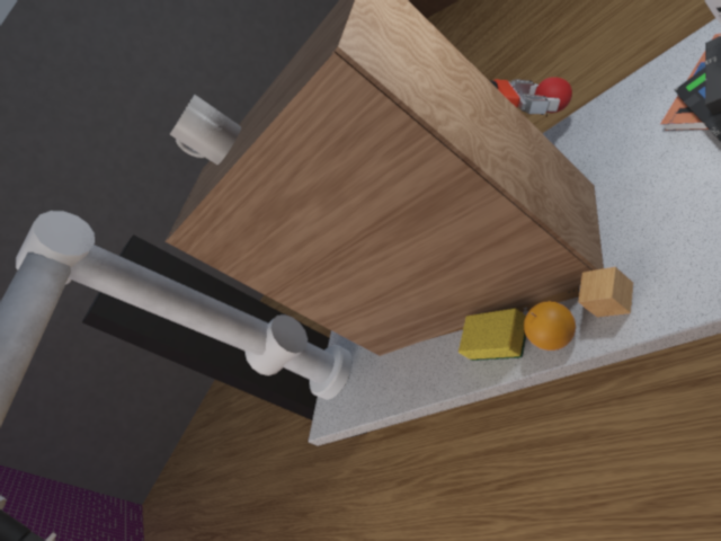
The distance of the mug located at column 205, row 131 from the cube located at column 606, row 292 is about 620 mm.
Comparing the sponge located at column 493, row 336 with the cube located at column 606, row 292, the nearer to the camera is the cube.
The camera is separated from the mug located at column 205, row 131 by 767 mm.
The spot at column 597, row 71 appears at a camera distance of 2216 mm.
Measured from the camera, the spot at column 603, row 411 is 1436 mm away.
